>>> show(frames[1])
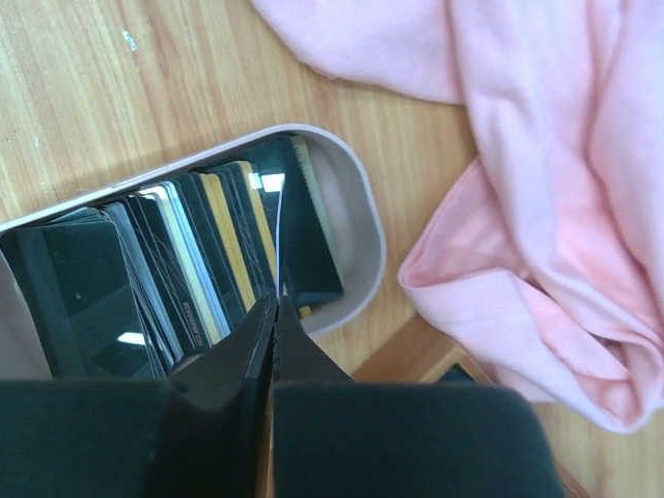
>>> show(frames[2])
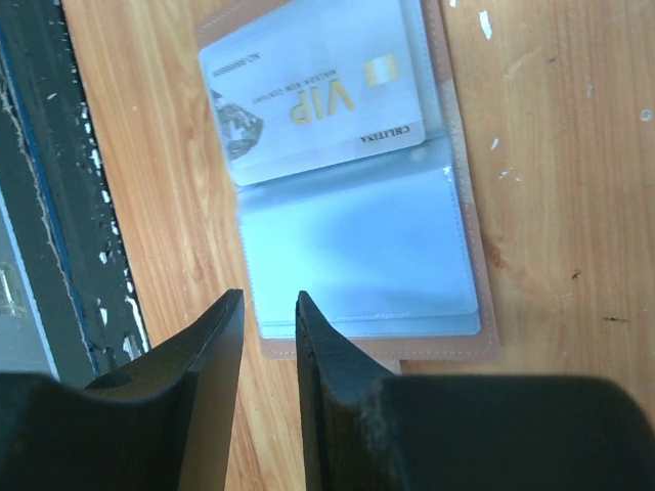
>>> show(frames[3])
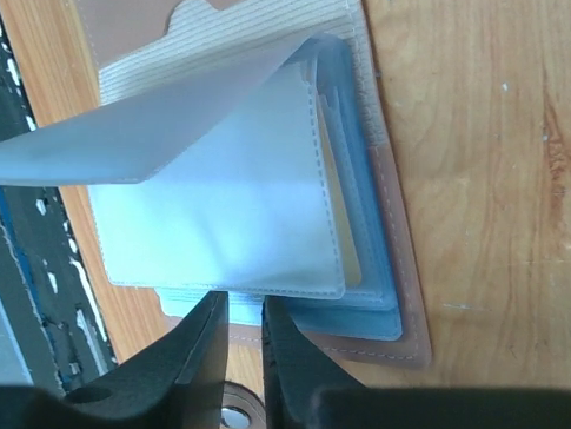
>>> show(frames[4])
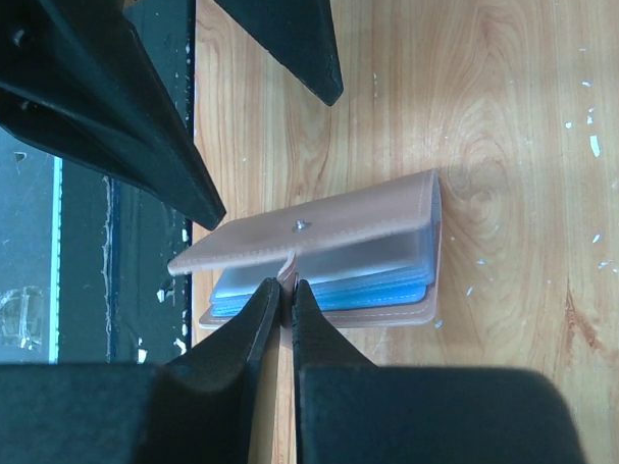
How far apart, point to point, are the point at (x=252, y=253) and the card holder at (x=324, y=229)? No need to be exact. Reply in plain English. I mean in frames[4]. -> It comes to 3 centimeters.
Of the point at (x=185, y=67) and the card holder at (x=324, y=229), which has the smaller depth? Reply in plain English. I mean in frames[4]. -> the card holder at (x=324, y=229)
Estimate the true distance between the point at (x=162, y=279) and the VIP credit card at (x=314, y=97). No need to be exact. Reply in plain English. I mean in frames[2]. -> ~15 centimeters
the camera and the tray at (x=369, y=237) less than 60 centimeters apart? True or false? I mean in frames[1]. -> True
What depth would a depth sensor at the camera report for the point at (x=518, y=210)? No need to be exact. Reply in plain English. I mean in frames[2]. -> Maybe 16 centimeters.
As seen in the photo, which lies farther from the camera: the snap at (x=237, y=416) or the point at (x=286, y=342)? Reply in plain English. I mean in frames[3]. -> I think the snap at (x=237, y=416).
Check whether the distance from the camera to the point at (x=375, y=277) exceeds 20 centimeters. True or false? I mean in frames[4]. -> False
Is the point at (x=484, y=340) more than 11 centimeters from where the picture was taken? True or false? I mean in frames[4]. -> True
